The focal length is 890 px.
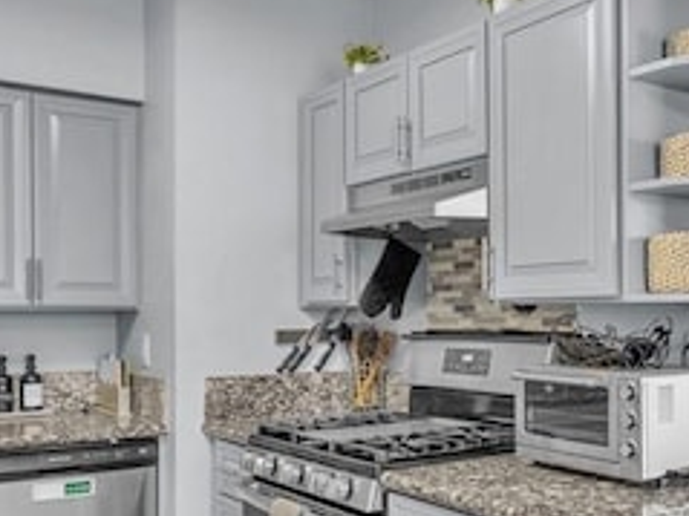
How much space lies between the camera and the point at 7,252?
3728mm

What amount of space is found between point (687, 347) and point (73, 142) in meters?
2.61

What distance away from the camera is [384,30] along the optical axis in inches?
153

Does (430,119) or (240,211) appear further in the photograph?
(240,211)

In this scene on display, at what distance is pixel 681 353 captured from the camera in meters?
2.27

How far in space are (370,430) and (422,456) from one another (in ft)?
1.78

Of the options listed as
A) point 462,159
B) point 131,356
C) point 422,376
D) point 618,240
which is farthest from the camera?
point 131,356

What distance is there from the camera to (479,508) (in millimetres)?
1912

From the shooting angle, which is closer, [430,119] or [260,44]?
[430,119]

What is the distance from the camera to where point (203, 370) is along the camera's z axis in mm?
3532

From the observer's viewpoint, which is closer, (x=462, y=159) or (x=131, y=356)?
(x=462, y=159)

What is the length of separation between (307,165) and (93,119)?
87 centimetres

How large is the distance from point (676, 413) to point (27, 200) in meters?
2.72

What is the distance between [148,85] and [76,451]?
4.89 feet

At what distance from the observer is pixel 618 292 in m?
2.10

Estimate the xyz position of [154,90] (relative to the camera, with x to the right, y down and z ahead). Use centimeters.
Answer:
(-71, -65, 383)

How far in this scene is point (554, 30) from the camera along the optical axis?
2.31 m

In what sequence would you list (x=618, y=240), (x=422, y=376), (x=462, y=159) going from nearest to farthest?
(x=618, y=240) → (x=462, y=159) → (x=422, y=376)

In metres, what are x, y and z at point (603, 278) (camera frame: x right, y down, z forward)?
(0.65, 0.05, 2.13)

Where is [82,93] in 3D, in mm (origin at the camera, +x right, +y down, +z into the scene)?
(-983, -628, 3858)

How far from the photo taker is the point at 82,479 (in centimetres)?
336

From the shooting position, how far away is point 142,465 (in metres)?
3.48

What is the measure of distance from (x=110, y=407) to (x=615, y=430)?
2455 millimetres
